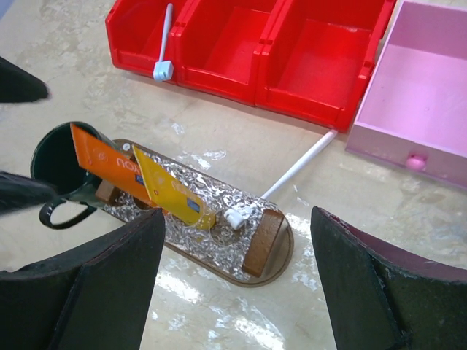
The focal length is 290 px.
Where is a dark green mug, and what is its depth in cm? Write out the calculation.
Pixel: (54, 163)
Opposite edges: (56, 229), (81, 122)
Size in pixels = √((81 - 56)² + (229 - 122)²) = 110 px
Real size ≈ 12.5 cm
Depth = focal length · real size / size in pixels = 290 · 12.5 / 110 = 33.0 cm
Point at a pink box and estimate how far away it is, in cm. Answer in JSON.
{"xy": [411, 124], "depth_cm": 35.1}
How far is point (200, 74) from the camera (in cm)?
38.7
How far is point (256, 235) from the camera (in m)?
0.252
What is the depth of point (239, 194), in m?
0.276
